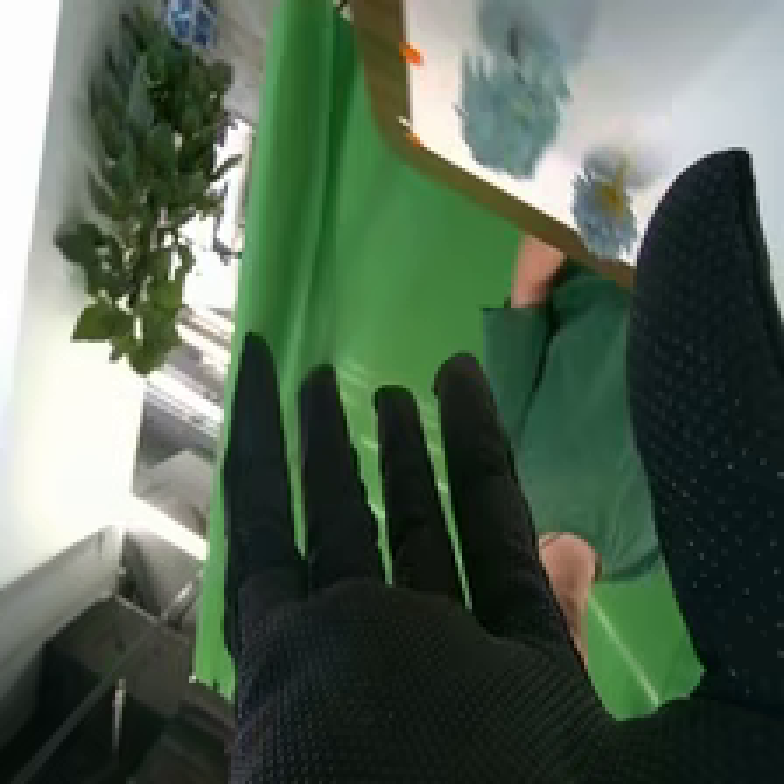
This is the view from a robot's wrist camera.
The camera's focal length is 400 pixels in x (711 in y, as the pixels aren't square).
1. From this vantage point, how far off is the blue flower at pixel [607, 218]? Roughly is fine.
Close to 0.2 metres.
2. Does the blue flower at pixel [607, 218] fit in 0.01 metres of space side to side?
No
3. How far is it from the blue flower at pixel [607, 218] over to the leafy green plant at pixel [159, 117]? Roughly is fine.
It comes to 3.1 metres.
